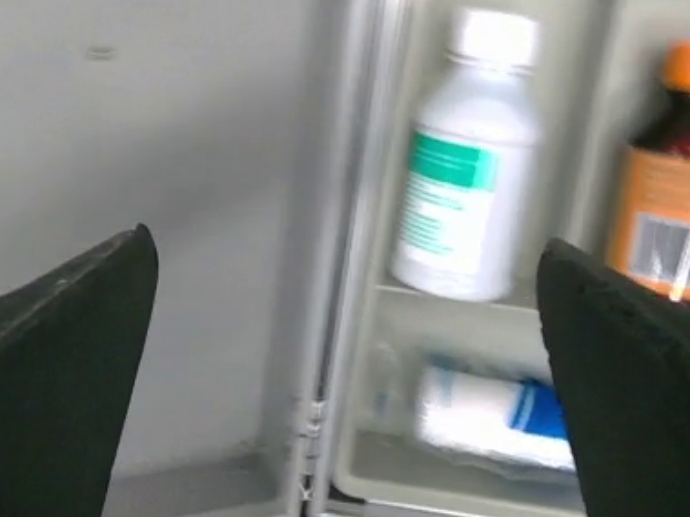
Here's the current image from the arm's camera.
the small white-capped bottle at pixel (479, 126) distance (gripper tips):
11 centimeters
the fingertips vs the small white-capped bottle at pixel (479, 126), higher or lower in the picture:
lower
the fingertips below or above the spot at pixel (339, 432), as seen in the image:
above
